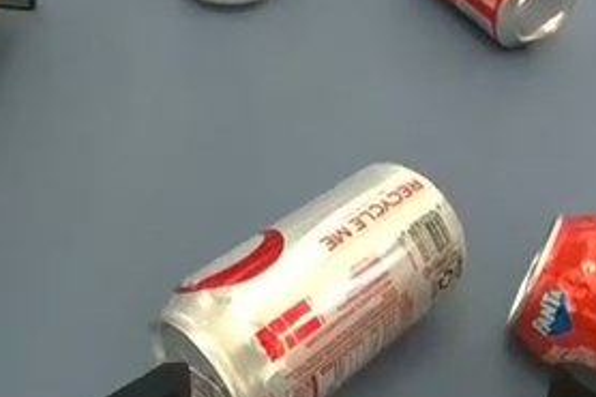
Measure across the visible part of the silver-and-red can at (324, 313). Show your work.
Actual size ≈ 6.0 cm
Edges: (267, 228), (360, 367)
Size in the image = √((360 − 267)² + (367 − 228)²) = 167 px
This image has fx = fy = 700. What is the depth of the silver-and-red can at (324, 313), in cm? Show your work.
Depth = focal length × actual size / size in the image = 700 × 6.0 / 167 = 25.1 cm
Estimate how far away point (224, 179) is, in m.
0.354
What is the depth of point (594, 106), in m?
0.432
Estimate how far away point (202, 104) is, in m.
0.392
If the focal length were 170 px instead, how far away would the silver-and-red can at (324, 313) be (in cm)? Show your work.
Depth = focal length × actual size / size in the image = 170 × 6.0 / 167 = 6.1 cm
